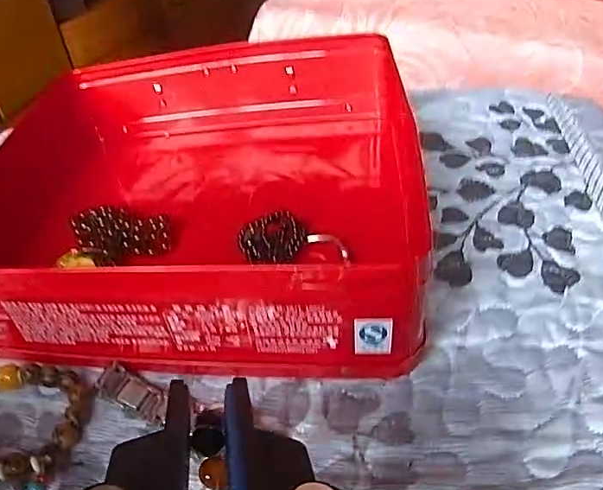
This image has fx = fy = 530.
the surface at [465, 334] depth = 24cm
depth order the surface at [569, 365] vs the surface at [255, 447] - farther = The surface at [569, 365]
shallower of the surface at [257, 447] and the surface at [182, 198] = The surface at [257, 447]
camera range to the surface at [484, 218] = 29cm
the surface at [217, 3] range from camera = 244cm
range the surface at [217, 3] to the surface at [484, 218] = 250cm
